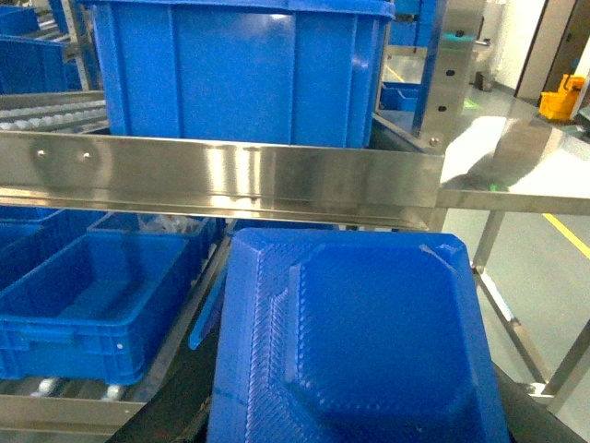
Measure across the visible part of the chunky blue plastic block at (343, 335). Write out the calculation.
Real size ≈ 4.6 cm
Edge pixels: (220, 335), (485, 335)
Size in the image = 485 - 220 = 265 px
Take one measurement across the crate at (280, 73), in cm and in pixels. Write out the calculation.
Real size ≈ 31.8 cm
Edge pixels: (102, 73), (378, 73)
Size in the image = 378 - 102 = 276 px
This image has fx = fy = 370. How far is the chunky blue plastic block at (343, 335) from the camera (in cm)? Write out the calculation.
Depth = focal length × real size / size in the image = 370 × 4.6 / 265 = 6.4 cm
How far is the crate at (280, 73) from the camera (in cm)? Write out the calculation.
Depth = focal length × real size / size in the image = 370 × 31.8 / 276 = 42.6 cm
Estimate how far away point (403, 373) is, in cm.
6.1
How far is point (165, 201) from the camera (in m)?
0.47
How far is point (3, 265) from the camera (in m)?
0.97
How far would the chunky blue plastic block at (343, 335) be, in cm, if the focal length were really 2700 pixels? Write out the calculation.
Depth = focal length × real size / size in the image = 2700 × 4.6 / 265 = 46.9 cm
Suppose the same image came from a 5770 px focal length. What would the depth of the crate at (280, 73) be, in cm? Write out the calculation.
Depth = focal length × real size / size in the image = 5770 × 31.8 / 276 = 664.8 cm
